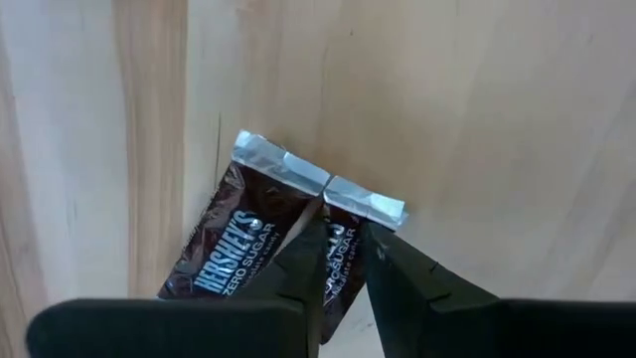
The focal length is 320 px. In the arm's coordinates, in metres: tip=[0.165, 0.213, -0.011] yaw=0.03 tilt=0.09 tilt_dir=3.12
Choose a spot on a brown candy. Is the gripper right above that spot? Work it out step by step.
Brown candy: at (338, 261)
Where the gripper would land: (349, 237)
Offset right in the picture ≈ -0.004 m
Offset up in the picture ≈ -0.007 m
Picture right, in the arm's axes = (cos(yaw), sin(yaw)) = (cos(0.03), sin(0.03)) = (1.000, 0.030)
Picture up, in the arm's axes = (-sin(yaw), cos(yaw)) = (-0.030, 1.000)
Move = offset right · picture right + offset up · picture up = -0.004 · (1.000, 0.030) + (-0.007) · (-0.030, 1.000) = (-0.004, -0.007) m
Goal = tip + move = (0.165, 0.213) + (-0.004, -0.007) = (0.161, 0.206) m
Length of the move = √((-0.004)² + (-0.007)²) = 0.008 m
Lined up (within 0.02 m)? 0.008 < 0.02, so yes
